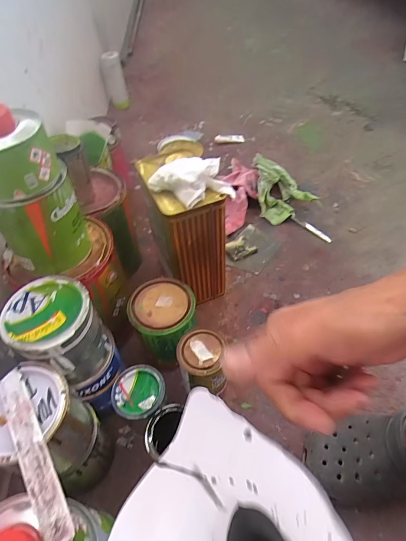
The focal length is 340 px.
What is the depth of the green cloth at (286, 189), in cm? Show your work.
Edges: (257, 153), (313, 201)
Real span ≈ 18.9 cm
Span in pixels = √((313 − 257)² + (201 − 153)²) = 74 px
Distance from the camera = focal length × real span ÷ span in pixels = 340 × 18.9 ÷ 74 = 86.8 cm
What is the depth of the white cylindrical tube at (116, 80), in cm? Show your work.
Edges: (107, 51), (121, 109)
Real span ≈ 23.5 cm
Span in pixels = √((121 − 107)² + (109 − 51)²) = 60 px
Distance from the camera = focal length × real span ÷ span in pixels = 340 × 23.5 ÷ 60 = 133.2 cm
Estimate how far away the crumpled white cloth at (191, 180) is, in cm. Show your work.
Edges: (147, 186), (219, 168)
Real span ≈ 11.4 cm
Span in pixels = √((219 − 147)² + (186 − 168)²) = 74 px
Distance from the camera = focal length × real span ÷ span in pixels = 340 × 11.4 ÷ 74 = 52.4 cm
